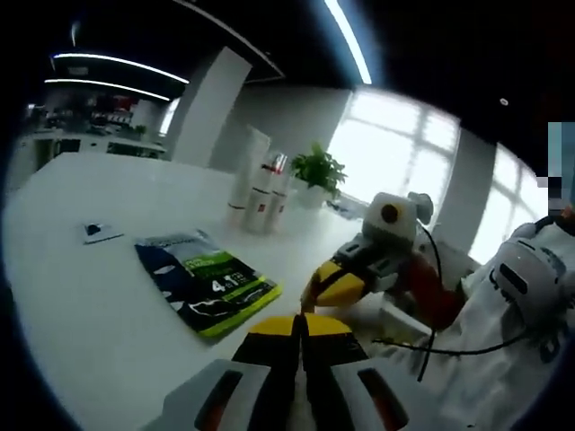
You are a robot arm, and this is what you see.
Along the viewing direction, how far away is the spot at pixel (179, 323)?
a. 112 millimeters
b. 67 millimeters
a
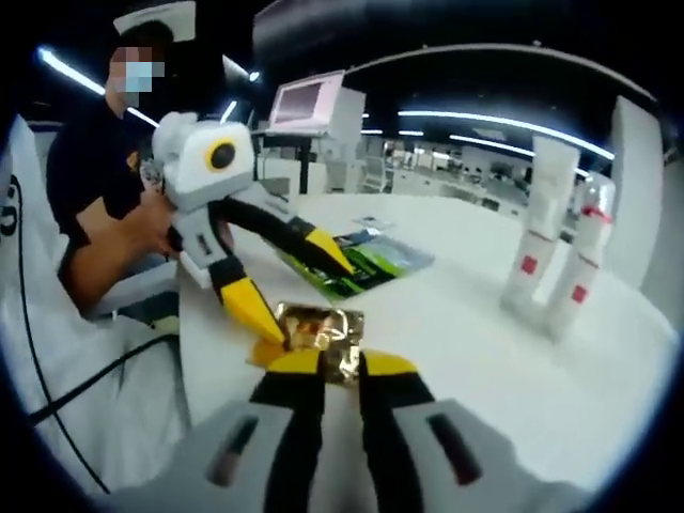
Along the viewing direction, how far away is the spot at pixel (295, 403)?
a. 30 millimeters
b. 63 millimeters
b
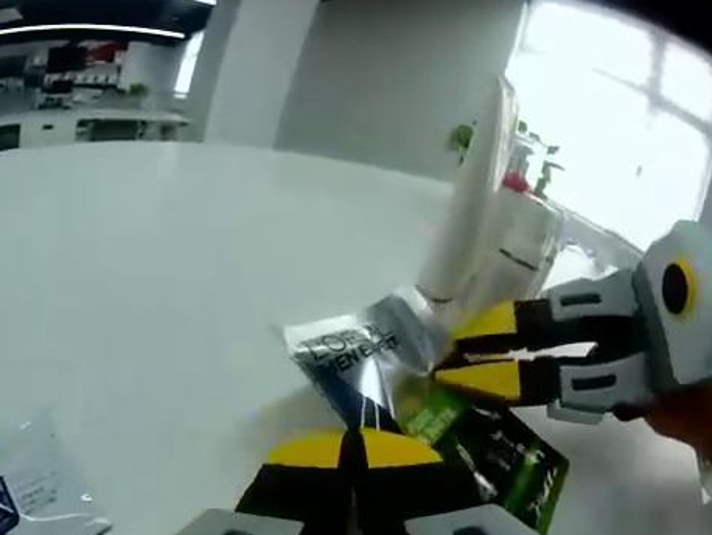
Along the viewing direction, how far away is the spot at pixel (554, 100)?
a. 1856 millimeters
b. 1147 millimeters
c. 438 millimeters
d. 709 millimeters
a
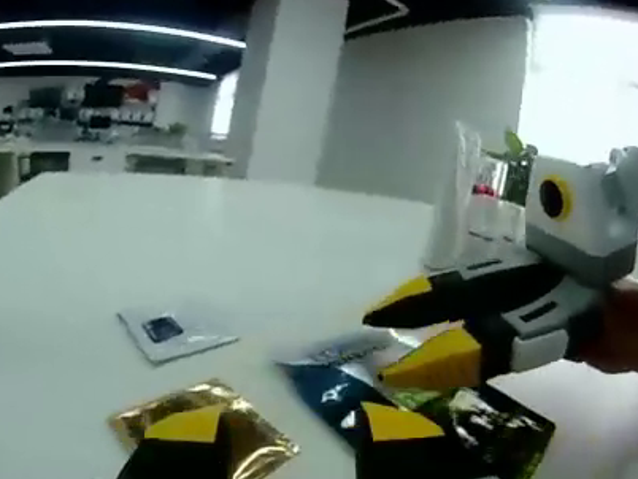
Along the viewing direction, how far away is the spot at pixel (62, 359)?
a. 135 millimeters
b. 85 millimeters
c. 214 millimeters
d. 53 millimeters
a
